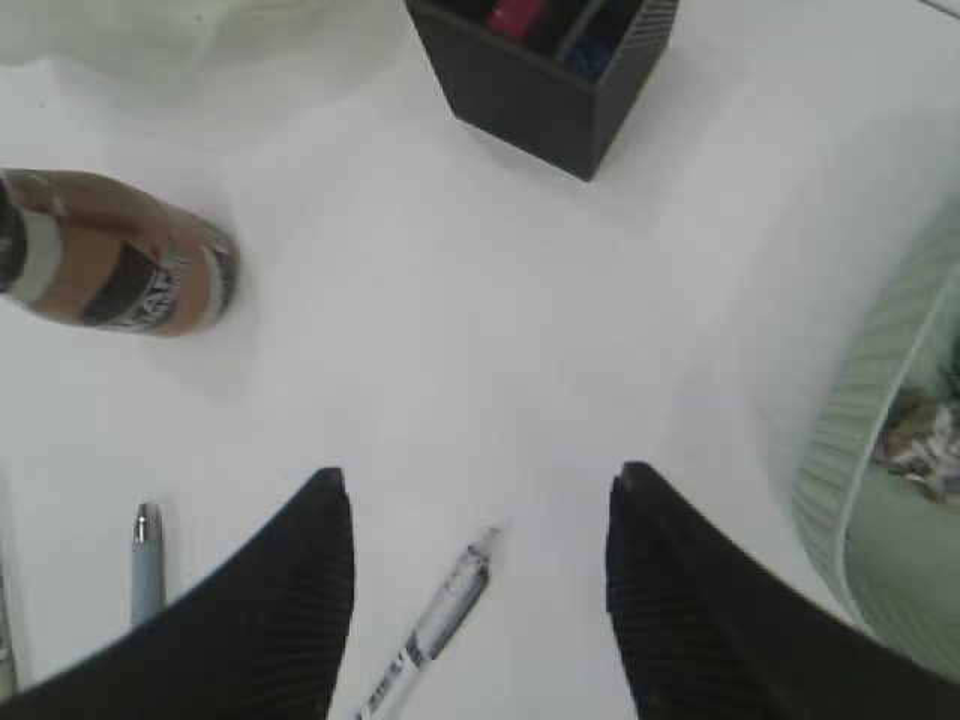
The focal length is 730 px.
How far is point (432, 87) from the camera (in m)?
0.329
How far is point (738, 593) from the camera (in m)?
0.080
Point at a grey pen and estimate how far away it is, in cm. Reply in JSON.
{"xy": [437, 621], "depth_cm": 31.4}
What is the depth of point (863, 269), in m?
0.301
